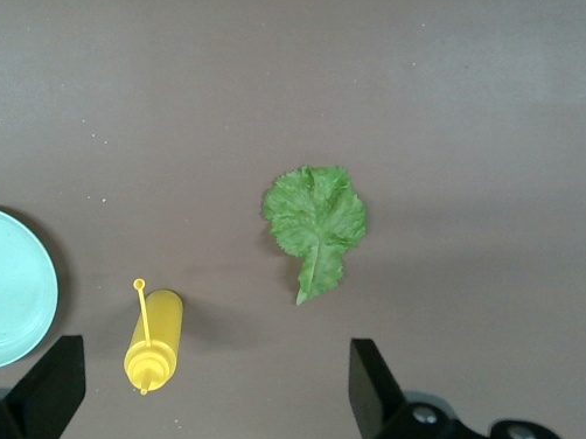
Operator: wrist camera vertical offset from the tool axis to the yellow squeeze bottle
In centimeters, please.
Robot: down: 12.2 centimetres
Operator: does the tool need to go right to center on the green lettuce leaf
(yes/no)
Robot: yes
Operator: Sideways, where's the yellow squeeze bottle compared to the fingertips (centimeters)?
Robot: left: 7.7 centimetres
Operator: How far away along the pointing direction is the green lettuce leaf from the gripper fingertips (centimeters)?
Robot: around 37.6 centimetres
